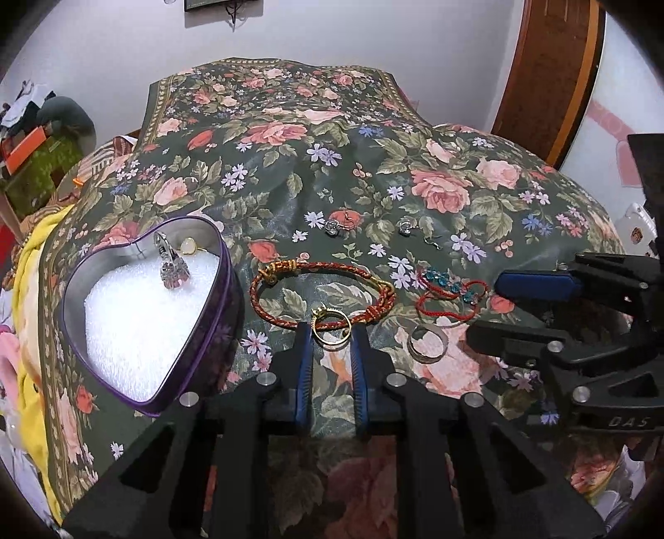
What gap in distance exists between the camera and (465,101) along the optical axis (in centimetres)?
152.0

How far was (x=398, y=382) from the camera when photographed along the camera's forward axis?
0.08m

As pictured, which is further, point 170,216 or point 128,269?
point 170,216

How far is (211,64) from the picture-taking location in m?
0.50

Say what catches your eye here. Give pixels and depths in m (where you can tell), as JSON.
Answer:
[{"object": "shiny gold metal ring", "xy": [330, 327]}, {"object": "braided cord bracelet", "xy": [321, 292]}, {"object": "heart tin", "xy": [199, 331], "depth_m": 0.084}]

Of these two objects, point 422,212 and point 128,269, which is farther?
point 422,212

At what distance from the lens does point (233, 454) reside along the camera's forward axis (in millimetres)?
47

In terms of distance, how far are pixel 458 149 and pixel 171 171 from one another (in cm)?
29.5

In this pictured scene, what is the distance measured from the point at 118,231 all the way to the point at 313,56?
1505 millimetres

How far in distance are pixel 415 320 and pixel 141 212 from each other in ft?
0.70

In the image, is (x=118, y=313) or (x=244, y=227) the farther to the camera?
(x=244, y=227)

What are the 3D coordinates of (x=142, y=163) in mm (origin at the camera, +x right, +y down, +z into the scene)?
(-207, -113, 202)

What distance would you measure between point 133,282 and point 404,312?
0.14 metres

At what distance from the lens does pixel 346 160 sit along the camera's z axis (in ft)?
0.67

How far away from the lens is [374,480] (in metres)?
0.08

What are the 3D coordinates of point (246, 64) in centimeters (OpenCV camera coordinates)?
(-26.4, -62.2, 56.0)

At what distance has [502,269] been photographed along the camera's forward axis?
14.9 centimetres

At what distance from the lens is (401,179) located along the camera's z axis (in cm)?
20.4
